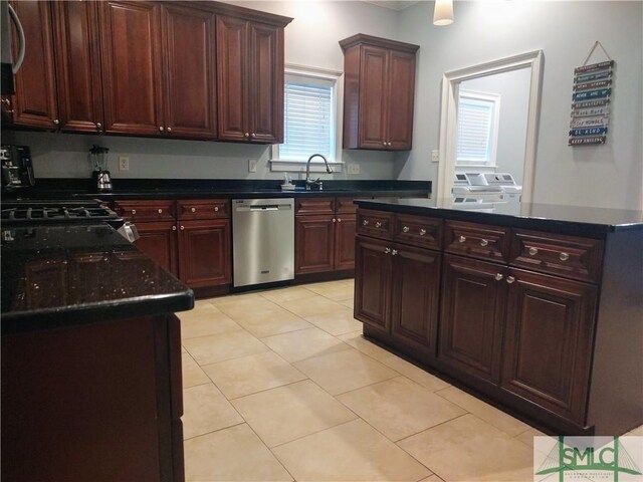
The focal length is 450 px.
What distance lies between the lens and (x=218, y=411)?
204cm

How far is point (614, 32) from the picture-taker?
3.31m

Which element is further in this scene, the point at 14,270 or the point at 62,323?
the point at 14,270

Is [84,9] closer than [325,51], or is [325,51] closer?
[84,9]

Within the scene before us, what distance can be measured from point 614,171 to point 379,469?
115 inches

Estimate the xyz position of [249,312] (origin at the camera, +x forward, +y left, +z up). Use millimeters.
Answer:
(3477, 551, -551)

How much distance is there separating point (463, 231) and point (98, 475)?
5.99ft

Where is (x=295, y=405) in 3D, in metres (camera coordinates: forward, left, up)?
(2.11, 0.12, -0.77)

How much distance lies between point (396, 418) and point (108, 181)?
115 inches

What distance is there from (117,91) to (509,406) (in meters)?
3.41

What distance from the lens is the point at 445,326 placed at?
230cm

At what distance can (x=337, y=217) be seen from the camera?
4402 mm

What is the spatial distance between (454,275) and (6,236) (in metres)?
1.82

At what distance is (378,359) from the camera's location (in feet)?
8.59

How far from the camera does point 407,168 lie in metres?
5.32

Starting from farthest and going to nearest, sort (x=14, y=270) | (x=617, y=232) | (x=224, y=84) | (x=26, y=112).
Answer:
(x=224, y=84), (x=26, y=112), (x=617, y=232), (x=14, y=270)

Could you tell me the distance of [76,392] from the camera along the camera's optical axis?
68 cm

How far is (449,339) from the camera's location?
2.28 m

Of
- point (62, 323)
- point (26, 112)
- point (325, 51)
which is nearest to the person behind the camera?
point (62, 323)

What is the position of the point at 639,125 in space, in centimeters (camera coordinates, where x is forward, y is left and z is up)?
(318, -224, 82)

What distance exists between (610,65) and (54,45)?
158 inches

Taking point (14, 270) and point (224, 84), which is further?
point (224, 84)

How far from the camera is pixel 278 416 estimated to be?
201 centimetres
